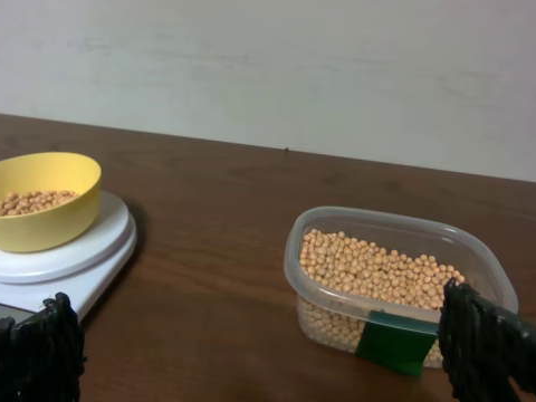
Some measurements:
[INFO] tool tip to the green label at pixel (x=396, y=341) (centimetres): 19
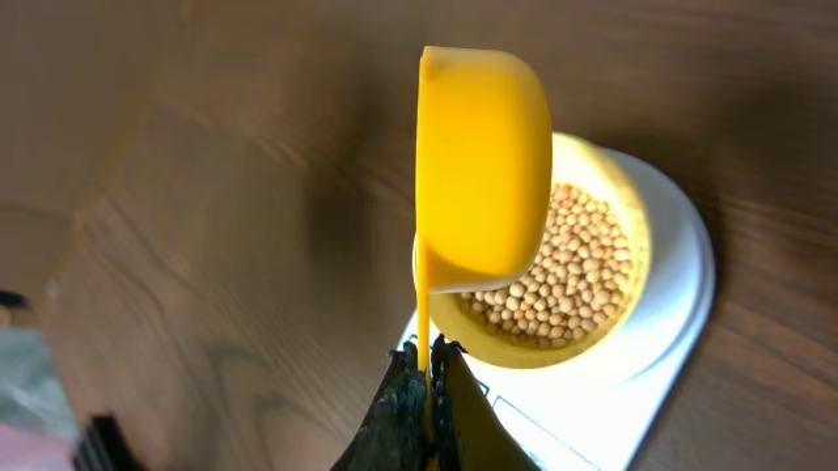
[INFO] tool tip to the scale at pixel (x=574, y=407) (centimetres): 17
